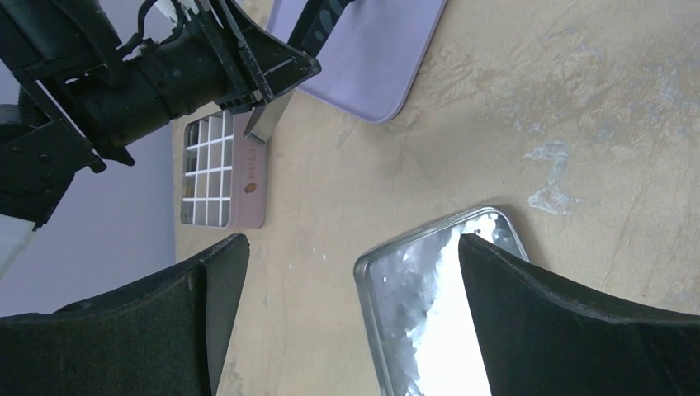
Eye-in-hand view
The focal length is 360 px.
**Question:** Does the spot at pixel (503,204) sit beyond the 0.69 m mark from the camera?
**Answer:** No

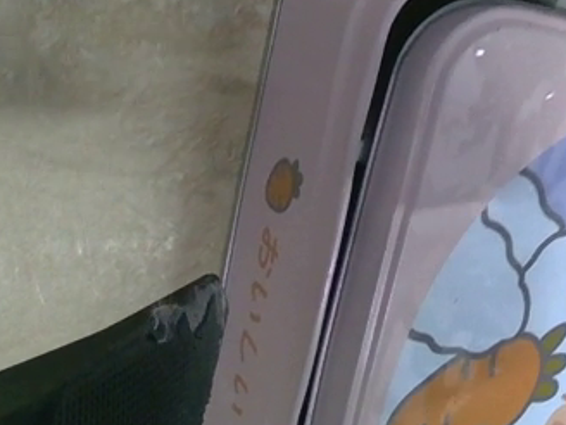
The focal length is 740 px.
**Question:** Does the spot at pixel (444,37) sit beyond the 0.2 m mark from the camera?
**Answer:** No

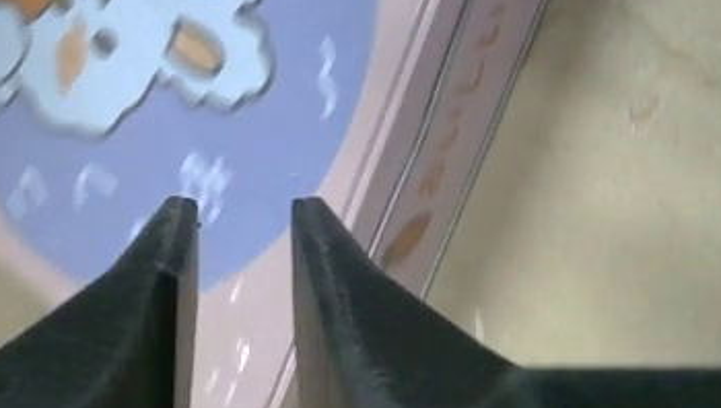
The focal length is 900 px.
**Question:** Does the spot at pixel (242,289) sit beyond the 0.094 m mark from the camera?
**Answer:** Yes

